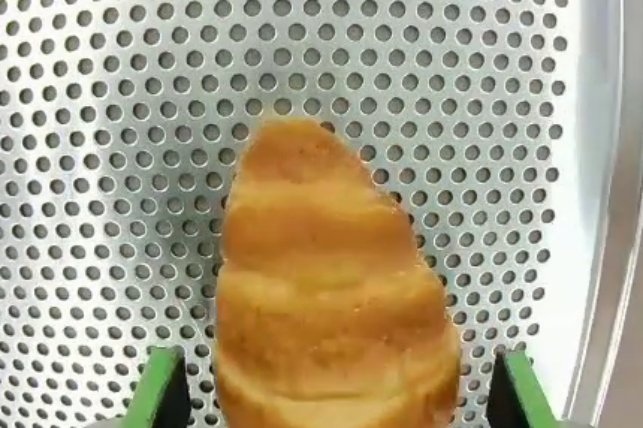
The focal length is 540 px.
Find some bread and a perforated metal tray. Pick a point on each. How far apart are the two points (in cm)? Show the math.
Bread: at (338, 347), depth ≈ 12.1 cm
Perforated metal tray: at (85, 26), depth ≈ 13.7 cm
Gap in the image plane ≈ 11.0 cm
Depth gap = 13.7 − 12.1 = 1.6 cm
Distance = √(gap in the image plane² + depth gap²) = √(11.0² + 1.6²) = 11.1 cm
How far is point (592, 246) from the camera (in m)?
0.172
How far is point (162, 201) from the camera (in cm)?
15.3
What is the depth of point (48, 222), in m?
0.150
